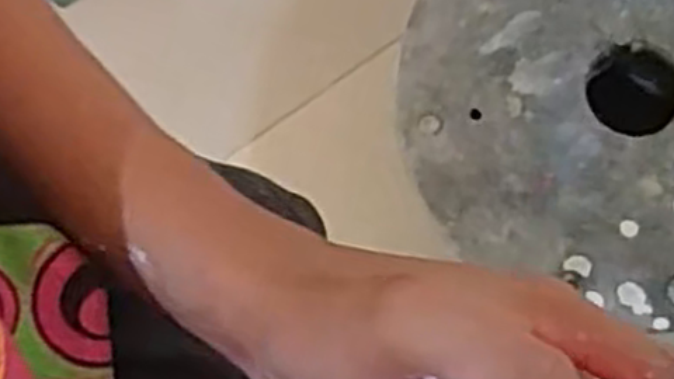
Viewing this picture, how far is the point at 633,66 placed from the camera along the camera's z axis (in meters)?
1.440

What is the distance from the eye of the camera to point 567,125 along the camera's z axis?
1.084m

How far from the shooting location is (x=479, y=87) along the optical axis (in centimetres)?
110.6

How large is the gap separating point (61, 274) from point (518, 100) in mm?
824

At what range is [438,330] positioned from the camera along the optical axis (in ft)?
0.865

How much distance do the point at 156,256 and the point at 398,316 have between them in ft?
0.271

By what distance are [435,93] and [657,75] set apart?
47.3 centimetres

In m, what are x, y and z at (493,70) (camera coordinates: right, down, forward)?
(0.165, -0.125, 1.107)

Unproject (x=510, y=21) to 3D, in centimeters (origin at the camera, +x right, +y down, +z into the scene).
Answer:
(18.5, -17.9, 111.7)

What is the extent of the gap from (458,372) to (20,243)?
14.4cm

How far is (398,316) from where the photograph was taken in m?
0.270

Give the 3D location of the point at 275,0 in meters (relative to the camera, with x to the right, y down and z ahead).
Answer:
(-0.088, -0.278, 1.572)

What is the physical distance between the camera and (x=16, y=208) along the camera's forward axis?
328mm

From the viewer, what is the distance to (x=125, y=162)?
32.5 cm

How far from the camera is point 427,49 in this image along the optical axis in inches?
44.17

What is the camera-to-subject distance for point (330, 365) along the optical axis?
11.23 inches

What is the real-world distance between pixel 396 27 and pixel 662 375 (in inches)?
47.57
